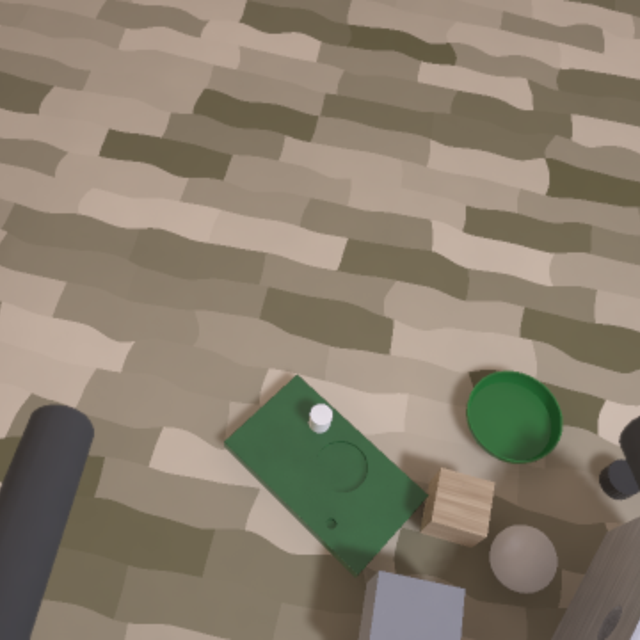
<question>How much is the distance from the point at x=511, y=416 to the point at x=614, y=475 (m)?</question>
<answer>around 0.075 m</answer>
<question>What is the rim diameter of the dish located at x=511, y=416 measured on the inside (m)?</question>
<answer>around 0.064 m</answer>
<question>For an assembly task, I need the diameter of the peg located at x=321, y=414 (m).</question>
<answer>around 0.014 m</answer>
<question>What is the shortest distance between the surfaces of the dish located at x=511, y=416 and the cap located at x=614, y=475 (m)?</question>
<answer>around 0.036 m</answer>
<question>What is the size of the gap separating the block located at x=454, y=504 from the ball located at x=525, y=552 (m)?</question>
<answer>around 0.008 m</answer>
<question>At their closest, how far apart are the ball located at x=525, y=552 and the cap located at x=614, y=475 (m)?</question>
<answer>around 0.064 m</answer>
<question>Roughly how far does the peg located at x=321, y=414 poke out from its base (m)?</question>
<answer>around 0.016 m</answer>
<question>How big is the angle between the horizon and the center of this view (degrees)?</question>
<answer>around 62 degrees</answer>
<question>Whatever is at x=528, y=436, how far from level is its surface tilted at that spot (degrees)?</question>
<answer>around 0 degrees</answer>
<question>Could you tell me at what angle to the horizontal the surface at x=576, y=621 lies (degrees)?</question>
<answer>around 90 degrees</answer>
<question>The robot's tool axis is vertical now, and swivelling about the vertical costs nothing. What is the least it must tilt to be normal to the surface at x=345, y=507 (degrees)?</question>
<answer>around 0 degrees</answer>
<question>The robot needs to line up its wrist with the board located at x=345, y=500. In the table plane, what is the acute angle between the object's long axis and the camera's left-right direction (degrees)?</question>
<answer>around 44 degrees</answer>
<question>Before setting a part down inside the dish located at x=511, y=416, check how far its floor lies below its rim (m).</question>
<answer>around 0.011 m</answer>
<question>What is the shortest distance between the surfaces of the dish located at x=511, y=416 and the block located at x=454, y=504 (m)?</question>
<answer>around 0.025 m</answer>
